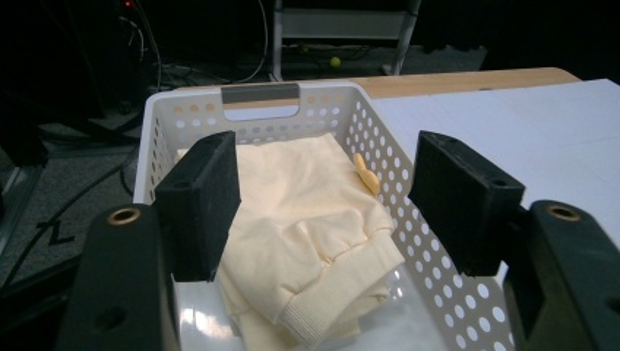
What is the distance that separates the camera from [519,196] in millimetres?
76

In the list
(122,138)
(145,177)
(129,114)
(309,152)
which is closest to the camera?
(145,177)

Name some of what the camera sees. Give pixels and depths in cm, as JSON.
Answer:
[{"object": "basket", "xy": [380, 132], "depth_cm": 29.2}]

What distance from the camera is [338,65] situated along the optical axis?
1.916m

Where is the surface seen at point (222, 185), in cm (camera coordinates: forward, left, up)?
(9.6, 2.6, -0.3)

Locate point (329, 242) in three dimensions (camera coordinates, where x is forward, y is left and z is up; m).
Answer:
(0.227, -0.015, -0.048)

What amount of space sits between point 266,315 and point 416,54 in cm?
232.4

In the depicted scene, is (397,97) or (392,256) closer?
(392,256)

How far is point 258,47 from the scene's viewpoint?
1.700 metres

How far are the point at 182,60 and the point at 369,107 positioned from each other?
65.02 inches

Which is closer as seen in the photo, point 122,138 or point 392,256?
point 392,256

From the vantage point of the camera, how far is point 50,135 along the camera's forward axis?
1.190m

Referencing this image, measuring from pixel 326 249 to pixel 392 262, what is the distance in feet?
0.161

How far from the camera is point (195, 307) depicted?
236mm

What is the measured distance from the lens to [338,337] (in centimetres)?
22.4

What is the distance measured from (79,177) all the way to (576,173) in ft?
4.588

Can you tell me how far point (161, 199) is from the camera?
75 mm

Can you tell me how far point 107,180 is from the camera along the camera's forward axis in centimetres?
115.5
